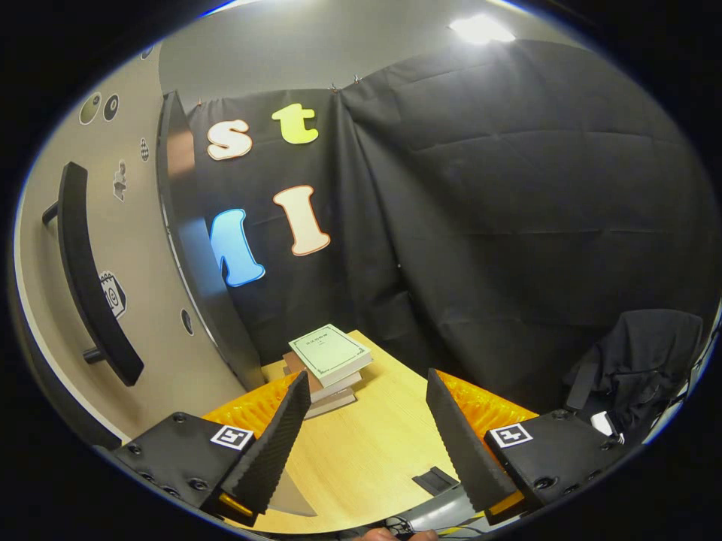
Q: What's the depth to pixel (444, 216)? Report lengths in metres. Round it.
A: 0.74 meters
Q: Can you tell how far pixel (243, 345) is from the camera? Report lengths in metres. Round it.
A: 0.55 meters
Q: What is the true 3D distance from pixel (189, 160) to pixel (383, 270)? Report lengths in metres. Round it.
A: 0.84 meters
